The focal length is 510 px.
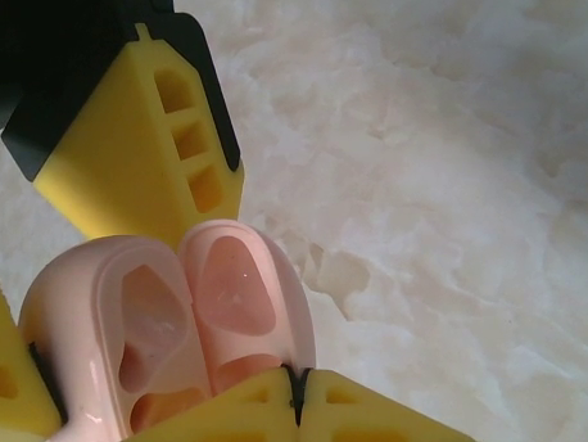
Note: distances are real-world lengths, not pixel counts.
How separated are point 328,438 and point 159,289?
41 mm

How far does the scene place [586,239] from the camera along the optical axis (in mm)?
197

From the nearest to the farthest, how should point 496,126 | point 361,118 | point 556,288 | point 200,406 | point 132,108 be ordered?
1. point 200,406
2. point 132,108
3. point 556,288
4. point 496,126
5. point 361,118

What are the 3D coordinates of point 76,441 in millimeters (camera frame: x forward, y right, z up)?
(82, -35, -36)

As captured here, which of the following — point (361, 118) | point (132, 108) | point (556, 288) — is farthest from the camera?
point (361, 118)

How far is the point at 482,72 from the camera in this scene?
0.24 meters

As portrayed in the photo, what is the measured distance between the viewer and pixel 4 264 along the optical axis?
1.394ft

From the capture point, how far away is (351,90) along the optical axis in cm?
28.5

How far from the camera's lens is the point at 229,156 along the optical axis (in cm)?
12.4

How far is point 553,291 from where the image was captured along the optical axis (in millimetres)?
198

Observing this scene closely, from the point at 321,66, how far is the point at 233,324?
23.9 centimetres

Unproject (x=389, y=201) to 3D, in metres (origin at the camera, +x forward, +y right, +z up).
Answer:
(0.250, 0.047, 0.010)

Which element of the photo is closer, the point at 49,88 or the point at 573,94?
the point at 49,88

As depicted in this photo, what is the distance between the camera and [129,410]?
79 millimetres

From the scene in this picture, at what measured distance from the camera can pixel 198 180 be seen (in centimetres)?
11.8

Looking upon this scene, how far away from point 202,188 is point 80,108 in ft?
0.11

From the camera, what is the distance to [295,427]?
0.07 meters

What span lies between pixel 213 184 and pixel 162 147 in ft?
0.05

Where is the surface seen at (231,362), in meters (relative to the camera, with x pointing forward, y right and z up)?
(0.095, -0.012, -0.026)

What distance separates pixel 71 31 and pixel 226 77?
9.65 inches

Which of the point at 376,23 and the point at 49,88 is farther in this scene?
the point at 376,23

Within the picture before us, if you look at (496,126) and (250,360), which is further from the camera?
(496,126)
